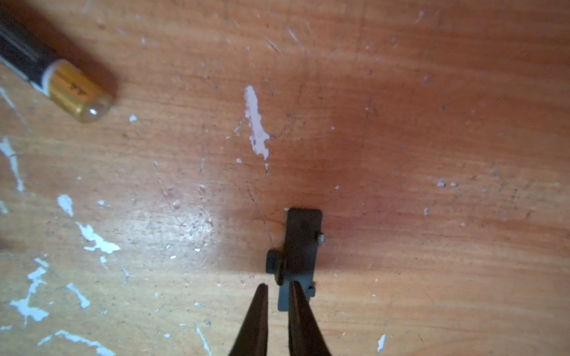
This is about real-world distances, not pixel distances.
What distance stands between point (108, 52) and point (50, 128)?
39 millimetres

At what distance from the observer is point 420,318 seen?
125 millimetres

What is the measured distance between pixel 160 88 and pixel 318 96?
64 mm

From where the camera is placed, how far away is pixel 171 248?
0.100m

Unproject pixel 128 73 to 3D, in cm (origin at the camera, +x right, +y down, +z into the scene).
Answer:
(-6.1, -3.8, 7.9)

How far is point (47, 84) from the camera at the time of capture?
0.066 metres

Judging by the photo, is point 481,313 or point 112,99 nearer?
point 112,99

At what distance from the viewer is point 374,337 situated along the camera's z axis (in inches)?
4.98

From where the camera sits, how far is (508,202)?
108 millimetres

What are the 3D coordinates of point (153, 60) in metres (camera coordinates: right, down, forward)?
(-0.051, -0.042, 0.078)

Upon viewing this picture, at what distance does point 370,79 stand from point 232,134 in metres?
0.061

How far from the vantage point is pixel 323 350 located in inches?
2.46

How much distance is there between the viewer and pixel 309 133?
91 millimetres

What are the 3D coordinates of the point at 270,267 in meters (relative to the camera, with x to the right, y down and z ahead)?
(-0.008, 0.042, 0.106)

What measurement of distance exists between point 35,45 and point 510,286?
0.240 metres

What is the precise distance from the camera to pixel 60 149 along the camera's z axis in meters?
0.084

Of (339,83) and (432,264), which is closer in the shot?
(339,83)

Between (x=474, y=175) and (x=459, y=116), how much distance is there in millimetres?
29

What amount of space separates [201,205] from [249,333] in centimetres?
5.3

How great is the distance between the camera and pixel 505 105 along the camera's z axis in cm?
9.5
